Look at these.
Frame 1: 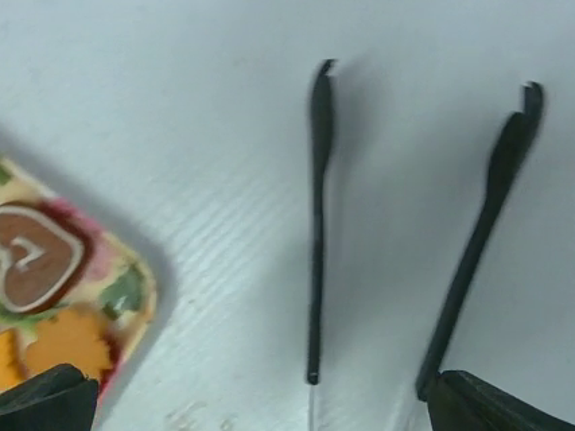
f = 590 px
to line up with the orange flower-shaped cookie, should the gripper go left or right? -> left
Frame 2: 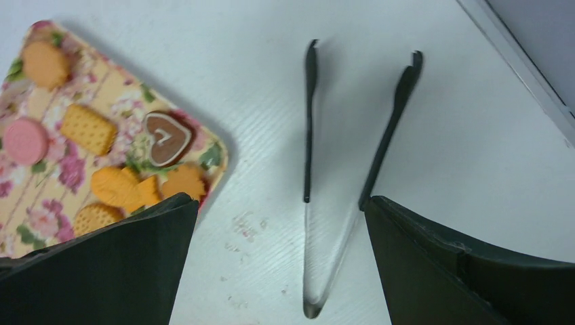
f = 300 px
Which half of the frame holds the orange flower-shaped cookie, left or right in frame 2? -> left
